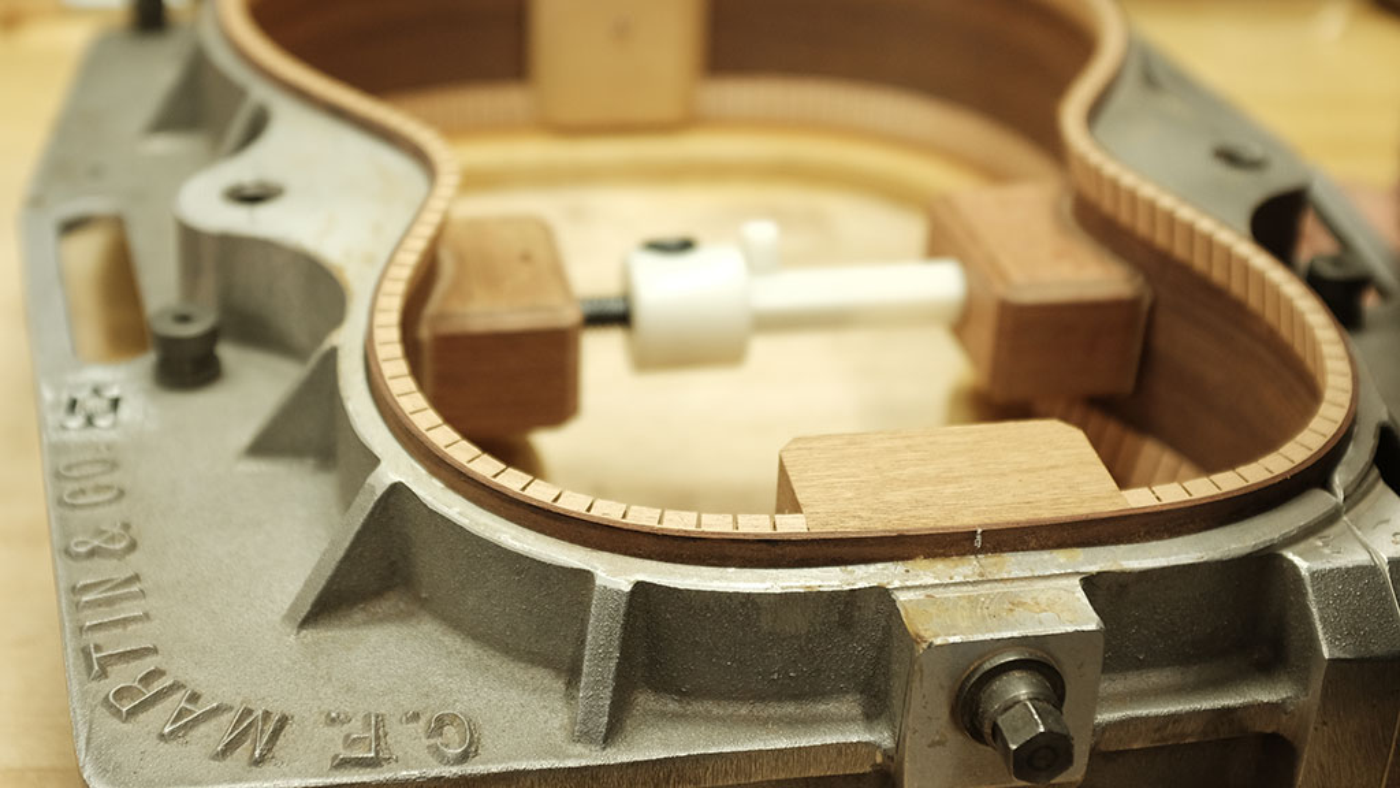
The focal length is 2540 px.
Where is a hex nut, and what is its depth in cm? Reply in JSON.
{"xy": [1034, 740], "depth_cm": 57.4}
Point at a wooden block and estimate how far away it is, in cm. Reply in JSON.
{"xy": [945, 479], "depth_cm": 63.4}
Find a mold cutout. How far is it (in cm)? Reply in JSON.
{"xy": [101, 290], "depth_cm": 93.7}
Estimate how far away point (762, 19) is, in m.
1.049
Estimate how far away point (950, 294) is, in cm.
80.6
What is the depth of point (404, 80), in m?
1.033
